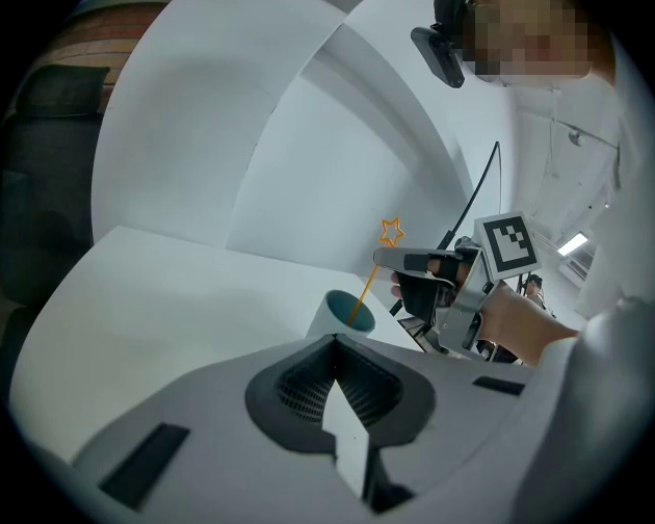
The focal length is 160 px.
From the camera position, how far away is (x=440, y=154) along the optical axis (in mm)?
571

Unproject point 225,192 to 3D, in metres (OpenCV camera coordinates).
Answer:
(-0.231, -0.156, 0.302)

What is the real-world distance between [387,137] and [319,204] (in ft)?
1.35

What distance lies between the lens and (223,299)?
0.836ft

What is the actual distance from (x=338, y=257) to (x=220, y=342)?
65.8 cm

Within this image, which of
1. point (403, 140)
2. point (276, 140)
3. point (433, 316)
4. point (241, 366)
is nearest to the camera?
point (241, 366)

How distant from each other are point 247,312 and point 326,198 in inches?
19.62

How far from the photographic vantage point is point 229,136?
9.50 inches

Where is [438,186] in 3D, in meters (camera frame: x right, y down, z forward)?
(0.699, -0.477, 0.816)

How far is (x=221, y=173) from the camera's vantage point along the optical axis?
0.28 meters

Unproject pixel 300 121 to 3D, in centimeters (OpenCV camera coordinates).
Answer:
(-8.5, -44.9, 39.7)

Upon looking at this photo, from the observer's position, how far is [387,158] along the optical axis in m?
0.59

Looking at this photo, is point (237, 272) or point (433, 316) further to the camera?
point (237, 272)

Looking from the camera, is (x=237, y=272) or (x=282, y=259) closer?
(x=237, y=272)

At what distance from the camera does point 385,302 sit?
53.28 inches

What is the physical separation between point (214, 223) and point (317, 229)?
404 mm

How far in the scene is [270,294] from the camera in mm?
330

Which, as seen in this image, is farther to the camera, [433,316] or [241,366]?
[433,316]

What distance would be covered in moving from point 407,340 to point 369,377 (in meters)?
0.45

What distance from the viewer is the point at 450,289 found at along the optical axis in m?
0.15

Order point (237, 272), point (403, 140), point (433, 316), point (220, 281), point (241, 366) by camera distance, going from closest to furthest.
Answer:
1. point (241, 366)
2. point (433, 316)
3. point (220, 281)
4. point (237, 272)
5. point (403, 140)

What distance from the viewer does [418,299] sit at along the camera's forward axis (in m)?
0.19

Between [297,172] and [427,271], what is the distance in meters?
0.51
